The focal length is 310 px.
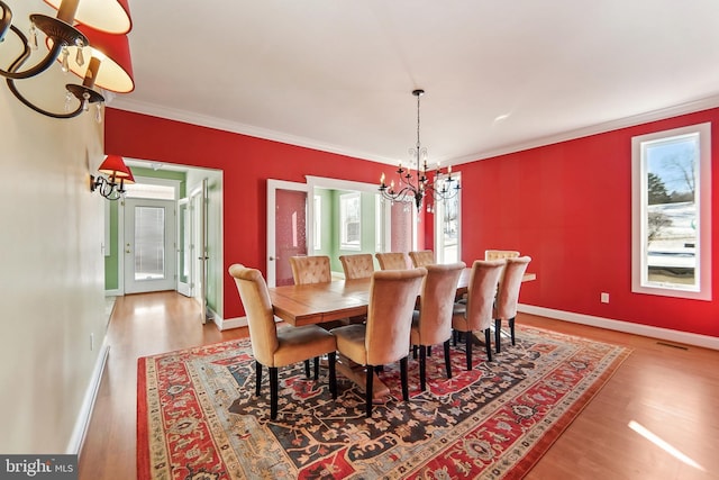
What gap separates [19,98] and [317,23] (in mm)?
1761

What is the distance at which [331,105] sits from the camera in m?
3.42

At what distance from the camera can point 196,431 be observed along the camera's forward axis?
1.94m

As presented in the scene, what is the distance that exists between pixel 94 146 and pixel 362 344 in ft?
9.67

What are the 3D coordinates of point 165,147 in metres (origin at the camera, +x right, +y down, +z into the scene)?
(-2.25, -1.07, 3.57)

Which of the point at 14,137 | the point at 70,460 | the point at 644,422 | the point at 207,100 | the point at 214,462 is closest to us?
the point at 14,137

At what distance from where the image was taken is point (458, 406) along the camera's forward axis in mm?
2223

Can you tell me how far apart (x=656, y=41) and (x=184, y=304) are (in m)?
6.75

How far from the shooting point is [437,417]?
2082 mm

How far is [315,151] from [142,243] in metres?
4.42

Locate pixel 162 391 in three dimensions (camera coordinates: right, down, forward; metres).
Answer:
(-1.55, 1.20, 2.43)

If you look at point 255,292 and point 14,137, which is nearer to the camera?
point 14,137

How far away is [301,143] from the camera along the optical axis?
4.64 metres

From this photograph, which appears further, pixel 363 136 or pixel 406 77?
pixel 363 136

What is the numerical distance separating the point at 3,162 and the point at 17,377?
0.70 meters

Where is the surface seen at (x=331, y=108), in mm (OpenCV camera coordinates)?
(-314, -1500, 3512)

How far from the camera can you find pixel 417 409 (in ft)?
7.14

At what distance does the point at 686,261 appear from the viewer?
3516mm

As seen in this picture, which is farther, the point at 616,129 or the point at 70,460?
the point at 616,129

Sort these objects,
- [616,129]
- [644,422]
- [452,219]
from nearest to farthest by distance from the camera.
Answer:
[644,422] < [616,129] < [452,219]

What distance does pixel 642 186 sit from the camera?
3.75 meters

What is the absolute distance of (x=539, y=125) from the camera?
402 cm

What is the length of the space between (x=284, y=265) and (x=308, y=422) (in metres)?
2.71
